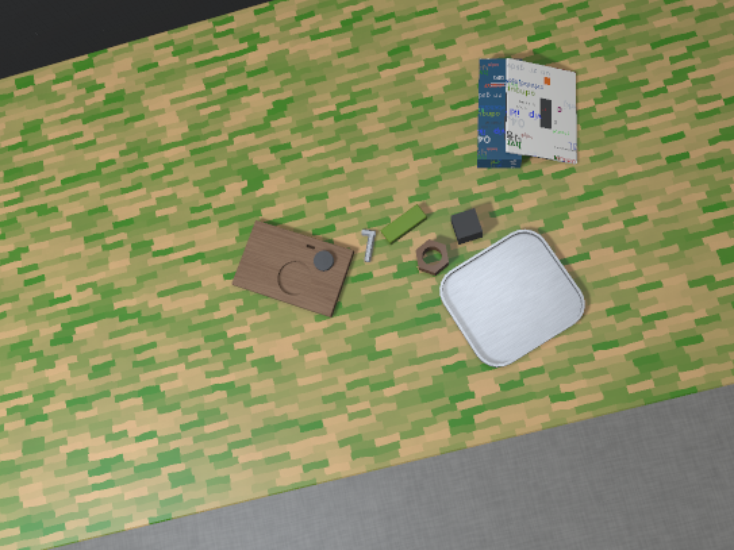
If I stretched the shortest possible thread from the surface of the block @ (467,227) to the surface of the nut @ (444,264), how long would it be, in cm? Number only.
1.7

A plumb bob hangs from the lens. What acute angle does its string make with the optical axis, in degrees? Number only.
13

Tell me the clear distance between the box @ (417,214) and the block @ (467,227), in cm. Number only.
3.1

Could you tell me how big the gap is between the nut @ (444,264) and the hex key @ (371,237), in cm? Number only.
5.6

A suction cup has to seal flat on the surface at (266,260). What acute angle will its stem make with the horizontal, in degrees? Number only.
90

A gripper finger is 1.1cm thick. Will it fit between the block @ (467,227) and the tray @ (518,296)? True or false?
true

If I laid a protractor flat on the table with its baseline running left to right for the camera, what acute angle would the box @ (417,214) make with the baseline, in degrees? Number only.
35

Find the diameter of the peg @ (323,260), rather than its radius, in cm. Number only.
2.6

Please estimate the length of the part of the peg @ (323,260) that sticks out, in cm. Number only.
0.7

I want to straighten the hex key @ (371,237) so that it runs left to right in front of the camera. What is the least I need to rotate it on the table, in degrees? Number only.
80

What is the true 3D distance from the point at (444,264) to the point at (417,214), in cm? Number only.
7.6

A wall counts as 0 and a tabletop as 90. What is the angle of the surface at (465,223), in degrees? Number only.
90

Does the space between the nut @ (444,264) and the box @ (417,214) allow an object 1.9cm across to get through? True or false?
true

